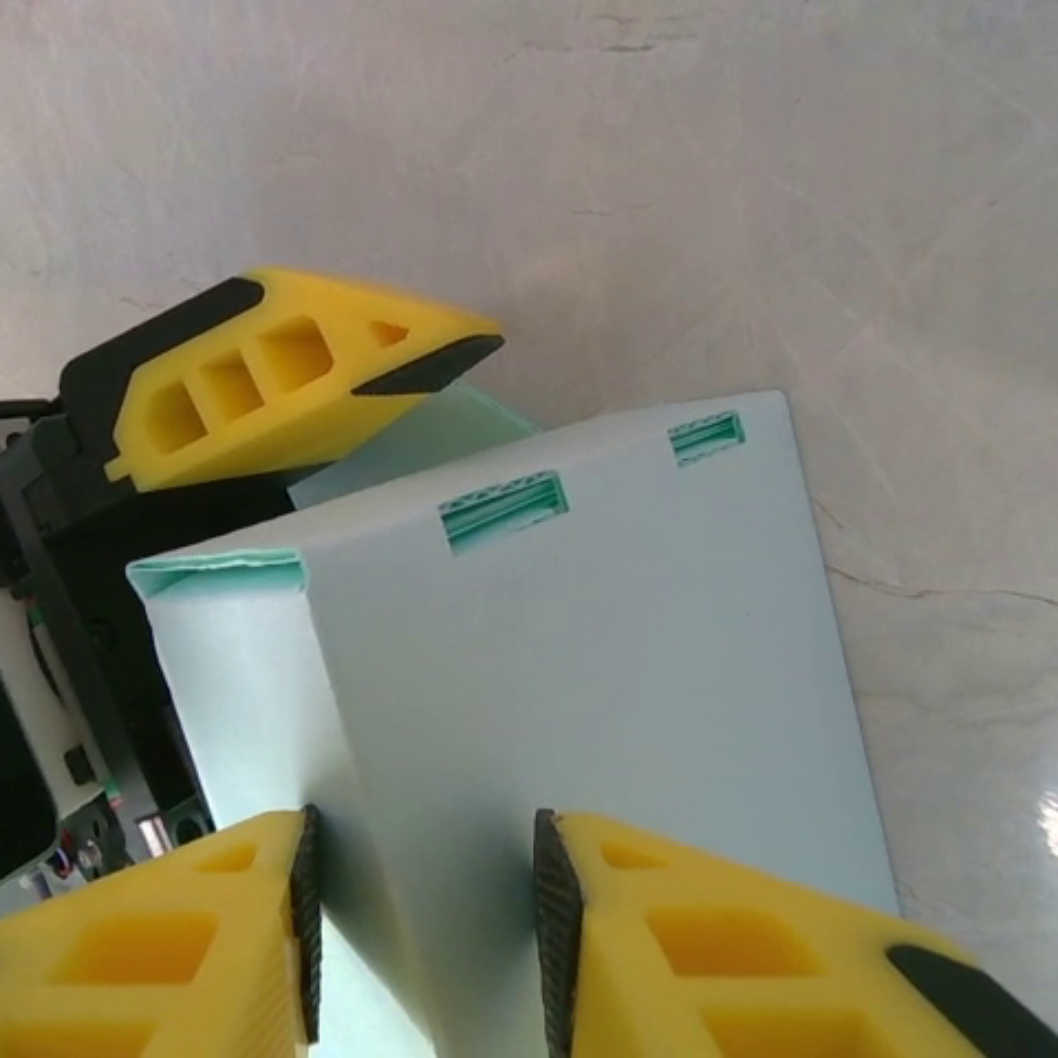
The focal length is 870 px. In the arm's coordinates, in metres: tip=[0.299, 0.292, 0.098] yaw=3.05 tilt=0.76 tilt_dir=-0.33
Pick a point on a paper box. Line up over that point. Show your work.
Paper box: at (583, 616)
Where the gripper would land: (431, 858)
Error right in the image ~ 0.001 m
Error up in the image ~ 0.019 m
Image right, in the arm's axes = (cos(yaw), sin(yaw)) = (cos(3.05), sin(3.05)) = (-0.996, 0.091)
Image up, in the arm's axes = (-sin(yaw), cos(yaw)) = (-0.091, -0.996)
Move = error right * image right + error up * image up = 0.001 * (-0.996, 0.091) + 0.019 * (-0.091, -0.996) = (-0.003, -0.019) m
Target = tip + move = (0.299, 0.292) + (-0.003, -0.019) = (0.296, 0.273) m
Distance to move = sqrt((-0.003)**2 + (-0.019)**2) = 0.019 m
Already lined up (within 0.02 m)? 0.019 < 0.02, so yes
